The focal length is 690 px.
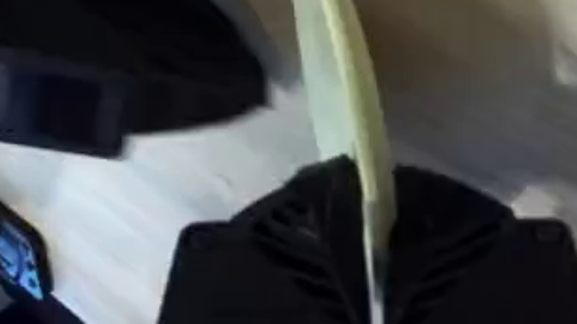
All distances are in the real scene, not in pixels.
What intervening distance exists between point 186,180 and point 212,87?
12.5 cm

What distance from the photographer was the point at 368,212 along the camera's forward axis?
0.157 meters

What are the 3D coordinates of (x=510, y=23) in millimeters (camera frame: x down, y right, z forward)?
(-41, 66, 197)

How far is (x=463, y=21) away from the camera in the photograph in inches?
8.17

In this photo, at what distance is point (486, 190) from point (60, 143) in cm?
14.1

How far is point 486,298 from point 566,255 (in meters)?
0.021

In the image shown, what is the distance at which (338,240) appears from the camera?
14.5 cm

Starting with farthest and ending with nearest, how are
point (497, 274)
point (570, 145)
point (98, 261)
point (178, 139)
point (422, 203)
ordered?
point (98, 261) > point (178, 139) > point (570, 145) > point (422, 203) > point (497, 274)

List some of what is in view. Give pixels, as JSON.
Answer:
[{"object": "plate", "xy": [345, 81]}]

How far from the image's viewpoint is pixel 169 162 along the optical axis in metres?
0.362

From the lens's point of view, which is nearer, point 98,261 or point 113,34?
point 113,34

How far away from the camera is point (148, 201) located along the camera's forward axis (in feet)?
1.296

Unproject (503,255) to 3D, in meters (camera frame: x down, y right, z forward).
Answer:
(0.019, 0.043, 0.134)

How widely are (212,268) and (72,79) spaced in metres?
0.099

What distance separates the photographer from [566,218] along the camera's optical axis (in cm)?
21.6

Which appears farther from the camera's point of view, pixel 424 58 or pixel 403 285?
pixel 424 58

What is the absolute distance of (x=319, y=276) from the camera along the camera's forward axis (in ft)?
0.457

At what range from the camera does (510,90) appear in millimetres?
208
